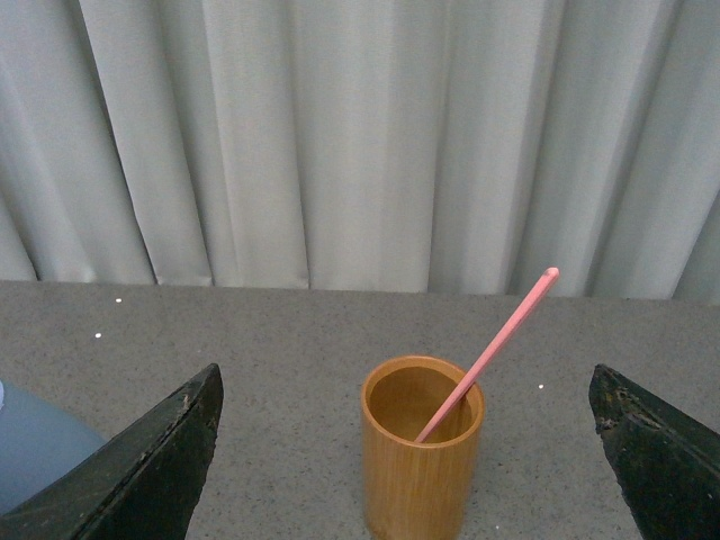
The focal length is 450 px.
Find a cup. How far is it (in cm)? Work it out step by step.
Pixel: (416, 480)
Endpoints: (363, 447), (476, 447)
Size in the image = 476 − 363 = 113 px
Real size ≈ 7.3 cm
Depth = focal length × real size / size in the image = 450 × 7.3 / 113 = 29.1 cm
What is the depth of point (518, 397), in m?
0.47
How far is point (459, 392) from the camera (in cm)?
30.6
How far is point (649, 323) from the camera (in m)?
0.58
